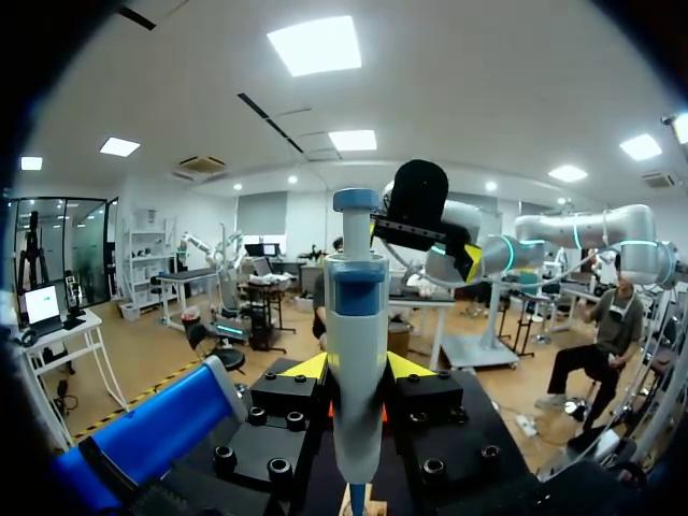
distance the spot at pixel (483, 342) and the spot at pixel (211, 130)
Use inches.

Roughly 161.0 inches

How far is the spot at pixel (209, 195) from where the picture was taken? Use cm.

Roughly 469.9 centimetres

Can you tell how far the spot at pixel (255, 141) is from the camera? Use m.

Roughly 2.601 metres

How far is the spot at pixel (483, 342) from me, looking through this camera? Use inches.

Roughly 85.1 inches

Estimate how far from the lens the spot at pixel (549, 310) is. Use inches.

Roughly 114.4 inches

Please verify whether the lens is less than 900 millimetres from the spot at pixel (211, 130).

No

